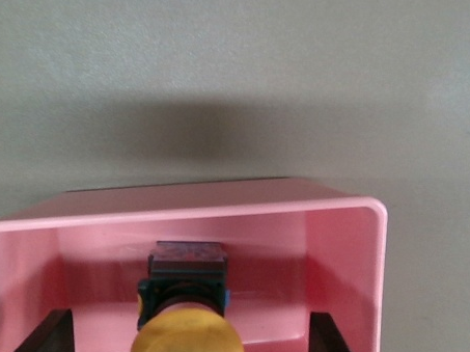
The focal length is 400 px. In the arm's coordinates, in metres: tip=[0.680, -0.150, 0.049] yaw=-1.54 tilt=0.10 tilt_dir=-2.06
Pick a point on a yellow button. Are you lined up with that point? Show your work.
Yellow button: at (188, 351)
Spot straight below the gripper: (195, 322)
Error right in the picture ≈ -0.004 m
Error up in the picture ≈ 0.008 m, ignoring height (the point only appears below the landing spot because of the viewpoint)
Picture right, in the arm's axes = (cos(yaw), sin(yaw)) = (cos(-1.54), sin(-1.54)) = (0.031, -1.000)
Picture up, in the arm's axes = (-sin(yaw), cos(yaw)) = (1.000, 0.031)
Move = error right × picture right + error up × picture up = -0.004 × (0.031, -1.000) + 0.008 × (1.000, 0.031) = (0.008, 0.004) m
New position = tip + move = (0.680, -0.150) + (0.008, 0.004) = (0.688, -0.146) m
Length of the move = √(0.008² + 0.004²) = 0.009 m
Lined up (within 0.02 m)? 0.009 < 0.02, so yes
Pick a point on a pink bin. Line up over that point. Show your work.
Pink bin: at (303, 242)
Spot straight below the gripper: (195, 322)
Error right in the picture ≈ 0.059 m
Error up in the picture ≈ 0.015 m
Picture right, in the arm's axes = (cos(yaw), sin(yaw)) = (cos(-1.54), sin(-1.54)) = (0.031, -1.000)
Picture up, in the arm's axes = (-sin(yaw), cos(yaw)) = (1.000, 0.031)
Move = error right × picture right + error up × picture up = 0.059 × (0.031, -1.000) + 0.015 × (1.000, 0.031) = (0.017, -0.059) m
New position = tip + move = (0.680, -0.150) + (0.017, -0.059) = (0.697, -0.209) m
Length of the move = √(0.017² + (-0.059)²) = 0.061 m
Lined up before the move (within 0.02 m)? 0.061 ≥ 0.02, so no
